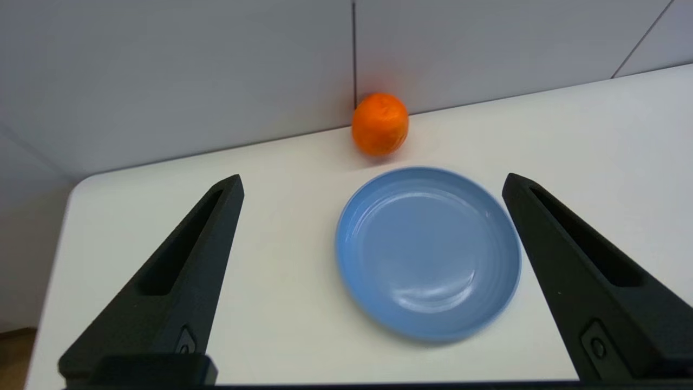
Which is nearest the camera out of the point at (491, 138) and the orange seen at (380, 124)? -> the orange seen at (380, 124)
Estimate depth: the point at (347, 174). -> about 463 mm
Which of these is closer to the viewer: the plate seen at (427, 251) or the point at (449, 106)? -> the plate seen at (427, 251)
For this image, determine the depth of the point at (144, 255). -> about 412 mm
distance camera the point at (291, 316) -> about 370 mm
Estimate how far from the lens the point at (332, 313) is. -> about 371 mm
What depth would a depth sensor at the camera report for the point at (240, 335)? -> about 362 mm
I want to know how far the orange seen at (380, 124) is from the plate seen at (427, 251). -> about 161 mm
